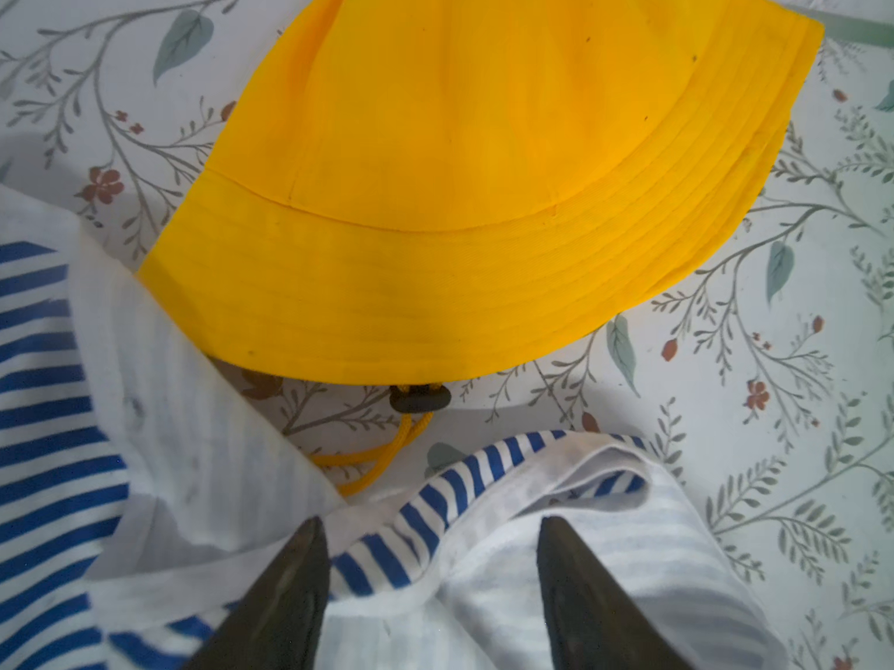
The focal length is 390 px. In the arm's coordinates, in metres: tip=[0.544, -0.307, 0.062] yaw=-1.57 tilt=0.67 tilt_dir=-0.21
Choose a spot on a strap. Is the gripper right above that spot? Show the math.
Strap: at (439, 504)
Going straight down, the gripper lands at: (433, 505)
Gap right in the picture ≈ 0.002 m
Gap up in the picture ≈ 0.000 m
Picture right, in the arm's axes = (cos(yaw), sin(yaw)) = (cos(-1.57), sin(-1.57)) = (0.001, -1.000)
Picture up, in the arm's axes = (-sin(yaw), cos(yaw)) = (1.000, 0.001)
Move = gap right · picture right + gap up · picture up = 0.002 · (0.001, -1.000) + 0.000 · (1.000, 0.001) = (0.000, -0.002) m
Goal = tip + move = (0.544, -0.307) + (0.000, -0.002) = (0.544, -0.309) m
Length of the move = √(0.000² + (-0.002)²) = 0.002 m
Lined up (within 0.02 m)? 0.002 < 0.02, so yes
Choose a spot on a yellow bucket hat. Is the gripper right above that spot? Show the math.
Yellow bucket hat: at (488, 183)
Going straight down, the gripper lands at: (433, 505)
Gap right in the picture ≈ 0.019 m
Gap up in the picture ≈ 0.104 m
Picture right, in the arm's axes = (cos(yaw), sin(yaw)) = (cos(-1.57), sin(-1.57)) = (0.001, -1.000)
Picture up, in the arm's axes = (-sin(yaw), cos(yaw)) = (1.000, 0.001)
Move = gap right · picture right + gap up · picture up = 0.019 · (0.001, -1.000) + 0.104 · (1.000, 0.001) = (0.104, -0.019) m
Goal = tip + move = (0.544, -0.307) + (0.104, -0.019) = (0.648, -0.326) m
Length of the move = √(0.104² + (-0.019)²) = 0.106 m
Lined up (within 0.02 m)? 0.106 ≥ 0.02, so no
